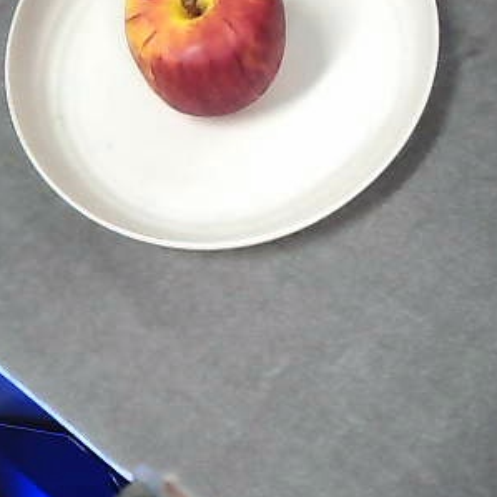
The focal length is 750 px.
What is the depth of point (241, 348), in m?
0.340
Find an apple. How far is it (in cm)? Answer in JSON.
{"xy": [205, 29], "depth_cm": 30.6}
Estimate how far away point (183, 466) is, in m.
0.333
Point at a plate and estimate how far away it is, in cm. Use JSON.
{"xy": [112, 138], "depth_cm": 36.9}
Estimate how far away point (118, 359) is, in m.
0.349
